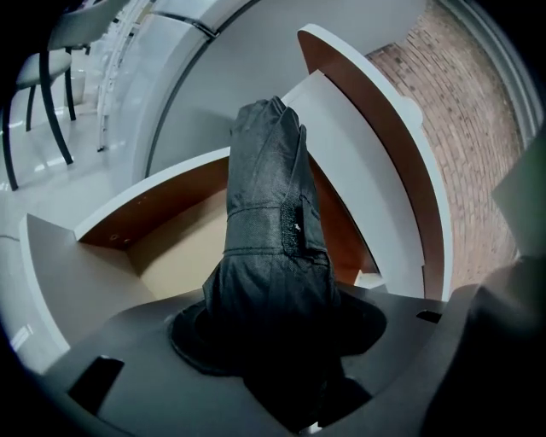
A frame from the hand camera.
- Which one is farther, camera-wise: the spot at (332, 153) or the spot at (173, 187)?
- the spot at (332, 153)
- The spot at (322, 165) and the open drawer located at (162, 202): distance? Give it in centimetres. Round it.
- 19 centimetres
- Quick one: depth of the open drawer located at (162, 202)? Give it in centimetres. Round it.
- 12 centimetres
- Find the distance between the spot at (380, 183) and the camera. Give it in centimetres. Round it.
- 13 centimetres
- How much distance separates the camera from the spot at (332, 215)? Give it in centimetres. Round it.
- 19 centimetres
